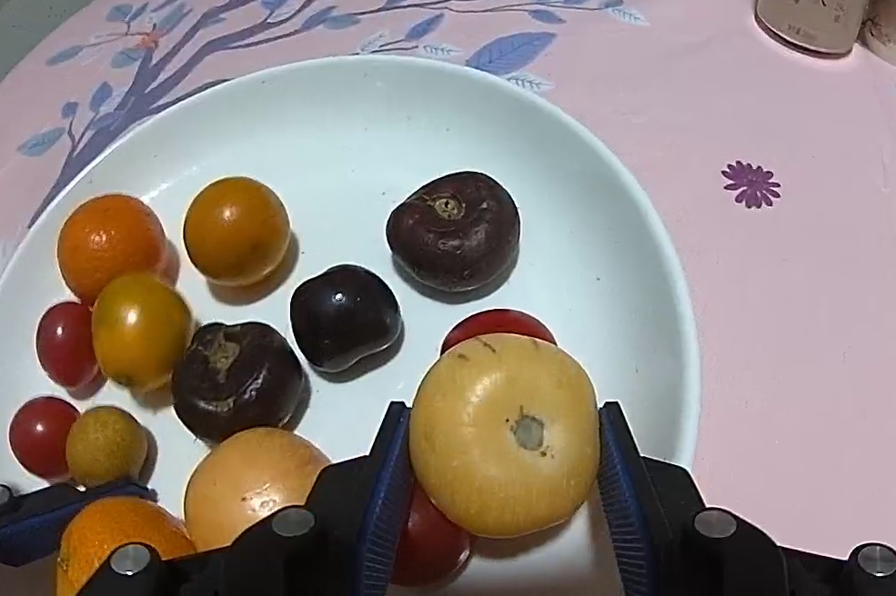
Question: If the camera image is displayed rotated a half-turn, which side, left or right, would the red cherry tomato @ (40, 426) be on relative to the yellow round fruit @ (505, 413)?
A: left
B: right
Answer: B: right

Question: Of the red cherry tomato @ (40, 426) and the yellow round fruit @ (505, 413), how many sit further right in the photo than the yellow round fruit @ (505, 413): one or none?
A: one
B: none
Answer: B: none

